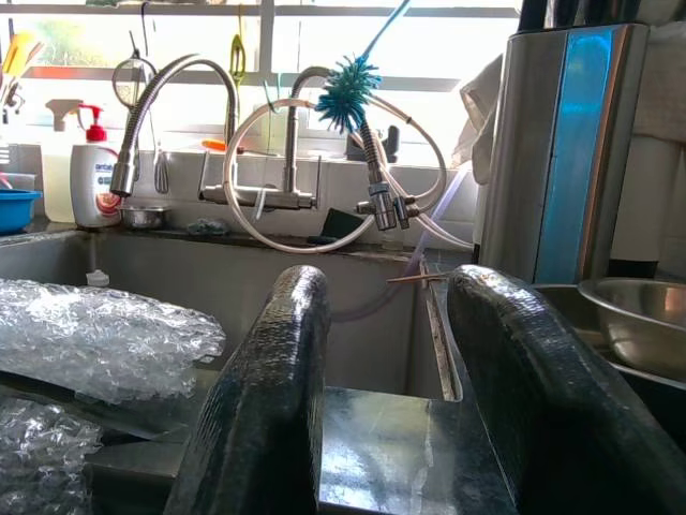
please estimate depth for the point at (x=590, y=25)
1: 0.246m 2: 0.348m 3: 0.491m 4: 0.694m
2
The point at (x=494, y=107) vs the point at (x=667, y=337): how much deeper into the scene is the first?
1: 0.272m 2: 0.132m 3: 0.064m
1
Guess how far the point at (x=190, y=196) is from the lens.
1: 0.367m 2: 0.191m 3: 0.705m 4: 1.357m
3
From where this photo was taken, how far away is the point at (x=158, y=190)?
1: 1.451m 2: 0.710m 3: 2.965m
2
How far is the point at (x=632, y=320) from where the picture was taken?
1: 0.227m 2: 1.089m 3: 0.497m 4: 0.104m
1
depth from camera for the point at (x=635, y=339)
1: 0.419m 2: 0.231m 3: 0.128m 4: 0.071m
2
